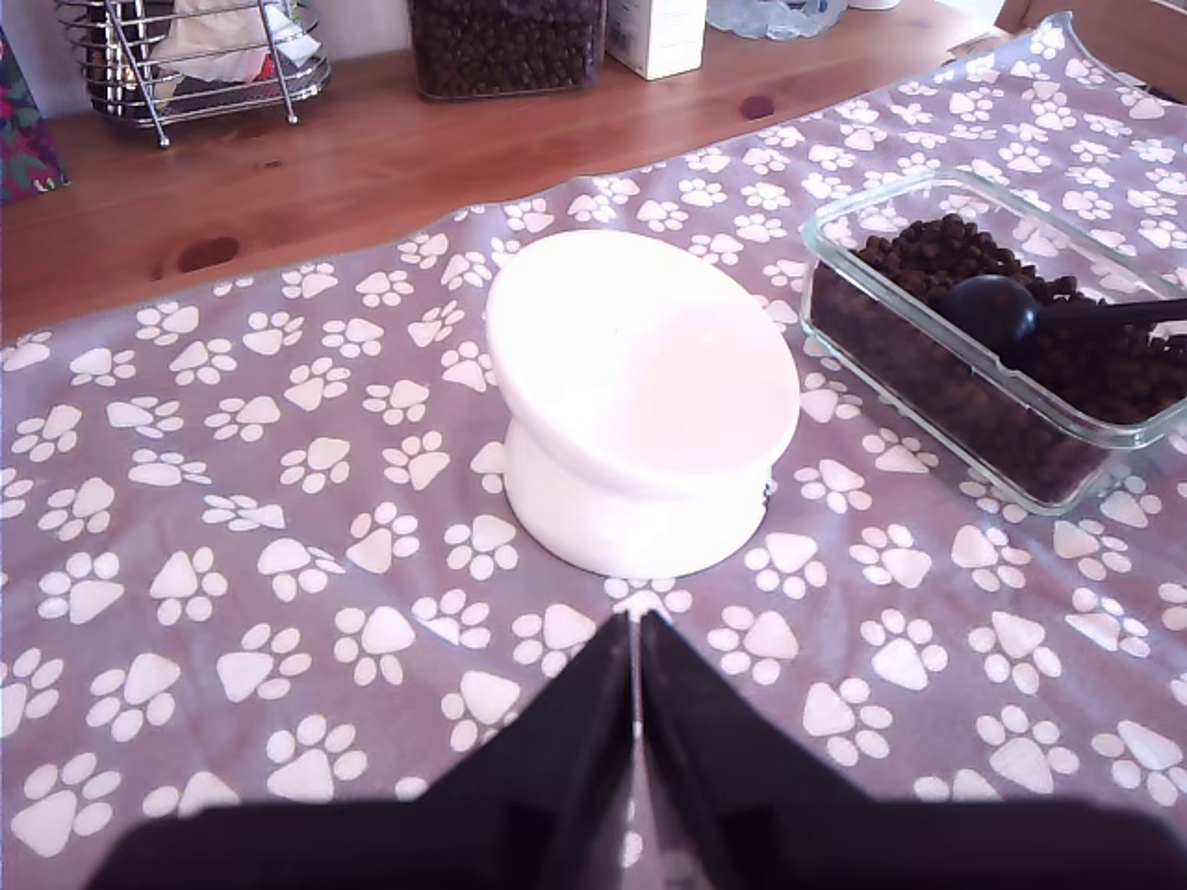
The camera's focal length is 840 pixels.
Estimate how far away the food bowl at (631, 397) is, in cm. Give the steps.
Real size: about 14.8 cm
Edges: (627, 234), (669, 576)
Size in pixels = sqrt((669 - 627)^2 + (576 - 234)^2) = 345 px
Distance from the camera = focal length * real size / size in pixels = 840 * 14.8 / 345 = 36.0 cm
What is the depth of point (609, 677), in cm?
10.6
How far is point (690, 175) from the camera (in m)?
0.564
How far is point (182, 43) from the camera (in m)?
0.537
